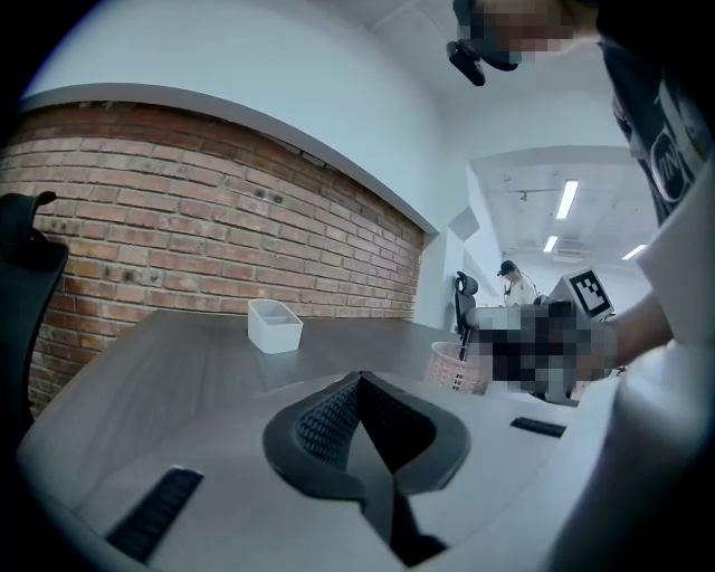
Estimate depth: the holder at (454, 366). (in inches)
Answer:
The camera sees the holder at (454, 366) at a depth of 6.5 inches.
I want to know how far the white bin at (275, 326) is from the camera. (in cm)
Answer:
From the viewpoint of this photo, the white bin at (275, 326) is 31.7 centimeters away.
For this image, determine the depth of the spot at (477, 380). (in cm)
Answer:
From where the picture was taken, the spot at (477, 380) is about 15.3 centimeters away.
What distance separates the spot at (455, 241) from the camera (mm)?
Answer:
Measured from the camera, the spot at (455, 241) is 1249 millimeters away.
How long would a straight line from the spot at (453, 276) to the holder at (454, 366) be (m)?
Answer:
The real-world distance between the spot at (453, 276) and the holder at (454, 366) is approximately 1.257 meters.
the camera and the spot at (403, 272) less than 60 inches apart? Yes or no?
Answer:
yes
